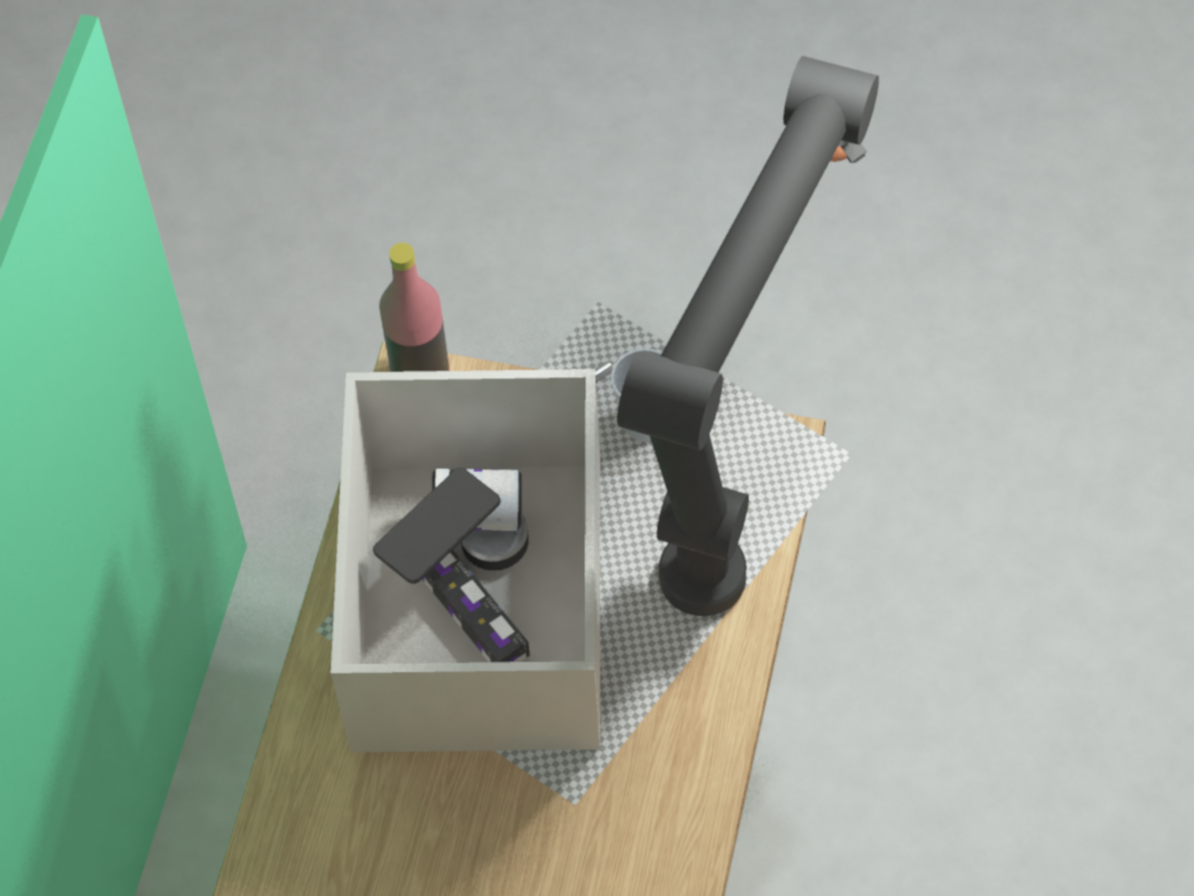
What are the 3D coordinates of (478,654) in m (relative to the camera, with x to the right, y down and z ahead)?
(-0.145, 0.252, 3.612)

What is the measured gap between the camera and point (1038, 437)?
14.902 feet

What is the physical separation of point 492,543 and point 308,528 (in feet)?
2.98

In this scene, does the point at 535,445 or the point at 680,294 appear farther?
the point at 680,294

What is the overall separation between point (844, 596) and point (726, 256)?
1326 millimetres

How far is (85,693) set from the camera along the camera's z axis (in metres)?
3.80

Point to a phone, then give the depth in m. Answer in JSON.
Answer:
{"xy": [436, 525], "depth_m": 3.561}

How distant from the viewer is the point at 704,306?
3.13 metres

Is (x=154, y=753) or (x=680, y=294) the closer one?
(x=154, y=753)

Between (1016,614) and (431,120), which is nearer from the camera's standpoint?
(1016,614)

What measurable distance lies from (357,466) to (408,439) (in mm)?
122

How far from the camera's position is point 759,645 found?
3.61m

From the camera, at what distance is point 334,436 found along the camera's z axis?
458.1 centimetres

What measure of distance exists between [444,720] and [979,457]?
1337 mm

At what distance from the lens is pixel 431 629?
3631mm

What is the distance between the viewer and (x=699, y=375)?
10.031ft

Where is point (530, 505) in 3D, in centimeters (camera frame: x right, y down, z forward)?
(-8.3, 7.2, 371.4)

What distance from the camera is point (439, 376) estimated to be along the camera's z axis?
140.06 inches
